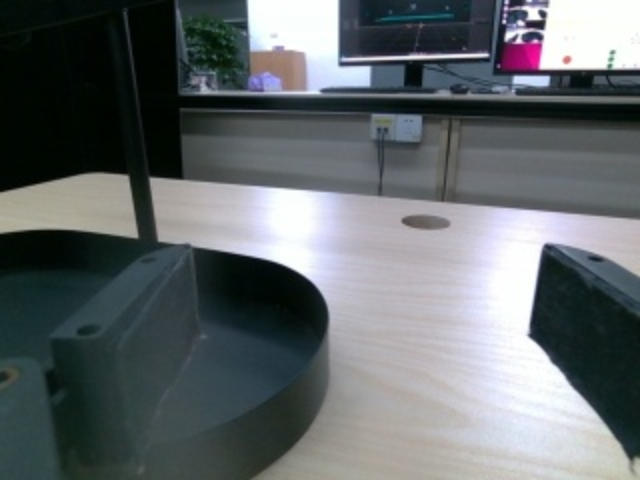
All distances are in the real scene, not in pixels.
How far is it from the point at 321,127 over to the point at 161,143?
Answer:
Around 55 cm.
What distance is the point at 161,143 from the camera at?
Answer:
132 cm, roughly.
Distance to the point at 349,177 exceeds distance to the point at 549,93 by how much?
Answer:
Roughly 31 cm farther from the camera.
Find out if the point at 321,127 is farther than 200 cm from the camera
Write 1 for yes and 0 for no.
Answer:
0
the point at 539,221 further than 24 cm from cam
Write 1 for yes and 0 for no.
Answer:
1
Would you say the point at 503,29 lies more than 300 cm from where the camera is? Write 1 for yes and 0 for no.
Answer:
0
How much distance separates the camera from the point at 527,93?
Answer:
Its depth is about 127 cm.
